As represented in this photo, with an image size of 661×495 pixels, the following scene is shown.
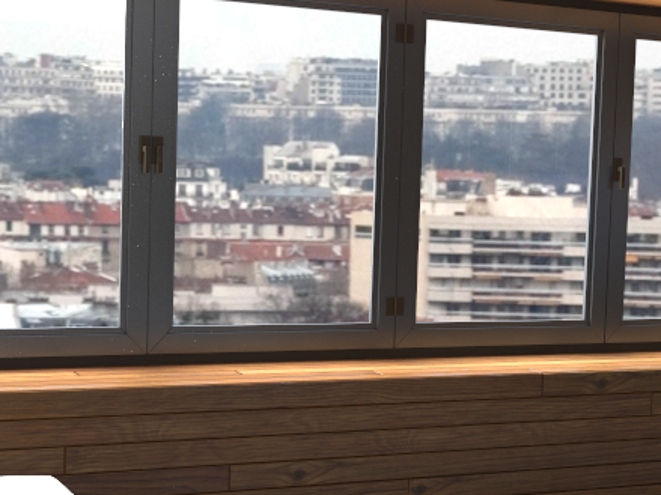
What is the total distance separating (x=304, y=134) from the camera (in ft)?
16.1

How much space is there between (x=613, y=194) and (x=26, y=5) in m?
2.42

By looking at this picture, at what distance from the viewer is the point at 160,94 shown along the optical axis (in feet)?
15.3

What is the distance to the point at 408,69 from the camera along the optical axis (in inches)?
198

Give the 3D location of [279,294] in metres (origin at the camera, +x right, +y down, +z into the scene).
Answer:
(-0.19, 0.17, 4.90)

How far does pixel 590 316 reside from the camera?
5.41 metres

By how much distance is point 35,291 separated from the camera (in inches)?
179

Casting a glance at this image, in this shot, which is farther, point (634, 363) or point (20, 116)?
point (634, 363)

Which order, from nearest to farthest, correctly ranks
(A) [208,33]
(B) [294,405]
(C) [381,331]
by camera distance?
(B) [294,405], (A) [208,33], (C) [381,331]

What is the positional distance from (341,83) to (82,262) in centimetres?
115

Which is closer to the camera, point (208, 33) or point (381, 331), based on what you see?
point (208, 33)

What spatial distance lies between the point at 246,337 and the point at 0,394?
104cm

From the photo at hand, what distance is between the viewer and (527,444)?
480 cm

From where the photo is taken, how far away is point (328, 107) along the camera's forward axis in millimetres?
4930

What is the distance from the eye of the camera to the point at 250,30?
15.7 feet

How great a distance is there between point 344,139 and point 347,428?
3.63ft

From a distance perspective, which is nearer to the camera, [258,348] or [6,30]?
[6,30]

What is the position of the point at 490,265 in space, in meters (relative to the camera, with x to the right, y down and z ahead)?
(0.63, 0.07, 5.23)

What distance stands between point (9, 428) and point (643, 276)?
107 inches

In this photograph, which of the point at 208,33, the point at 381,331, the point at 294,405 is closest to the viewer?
the point at 294,405

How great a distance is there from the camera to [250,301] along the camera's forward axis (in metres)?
4.86

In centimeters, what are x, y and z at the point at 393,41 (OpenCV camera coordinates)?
(24, -77, 499)

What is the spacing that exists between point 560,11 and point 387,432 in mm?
1858
